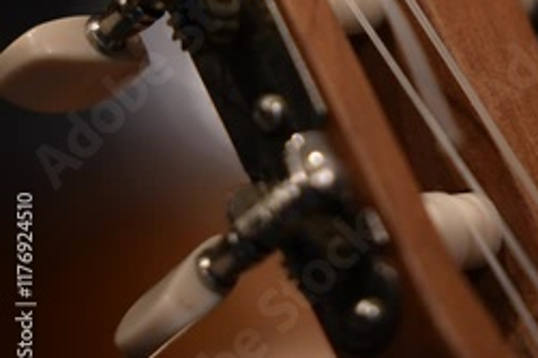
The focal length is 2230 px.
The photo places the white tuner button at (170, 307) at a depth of 328 mm.
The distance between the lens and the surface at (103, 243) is 431 mm.
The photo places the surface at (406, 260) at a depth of 321 mm.
